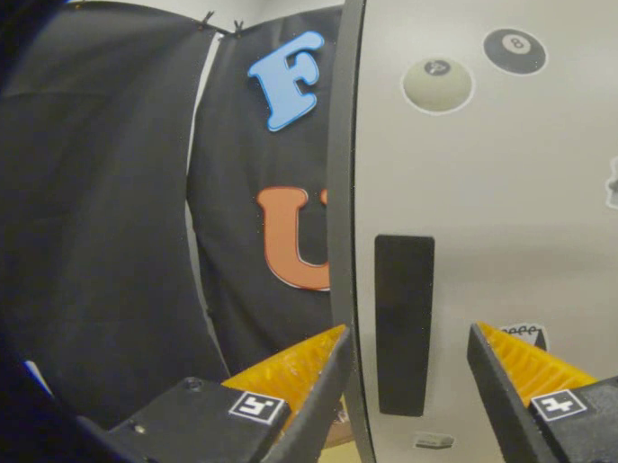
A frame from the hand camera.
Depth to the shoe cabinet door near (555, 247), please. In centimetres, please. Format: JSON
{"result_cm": 13.2}

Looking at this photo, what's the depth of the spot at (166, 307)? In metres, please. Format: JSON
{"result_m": 0.820}

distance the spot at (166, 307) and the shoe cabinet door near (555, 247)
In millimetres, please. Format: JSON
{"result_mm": 970}

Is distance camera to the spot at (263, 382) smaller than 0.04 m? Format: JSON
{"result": false}

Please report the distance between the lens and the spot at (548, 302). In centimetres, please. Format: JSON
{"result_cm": 13.6}

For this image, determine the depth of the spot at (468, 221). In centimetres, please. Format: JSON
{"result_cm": 15.8}

